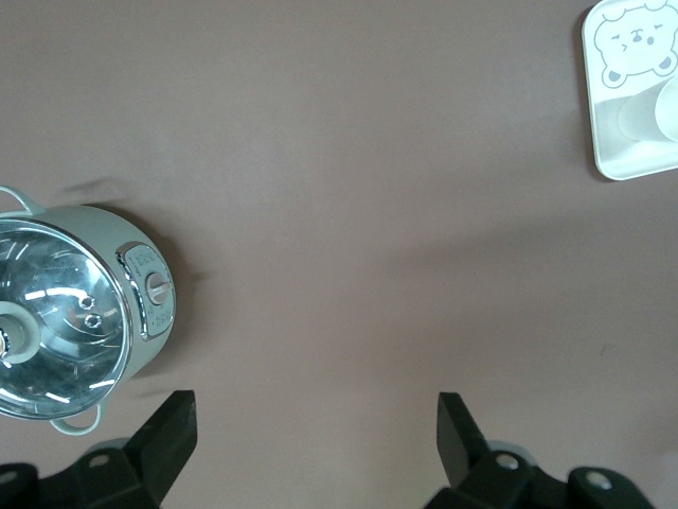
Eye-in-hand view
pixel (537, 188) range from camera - 55.0cm
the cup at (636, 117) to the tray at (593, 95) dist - 5.7cm
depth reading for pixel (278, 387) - 61.8cm
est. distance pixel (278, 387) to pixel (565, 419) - 43.7cm
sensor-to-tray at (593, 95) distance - 52.2cm
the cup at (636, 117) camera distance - 50.0cm
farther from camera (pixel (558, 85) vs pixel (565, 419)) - pixel (565, 419)
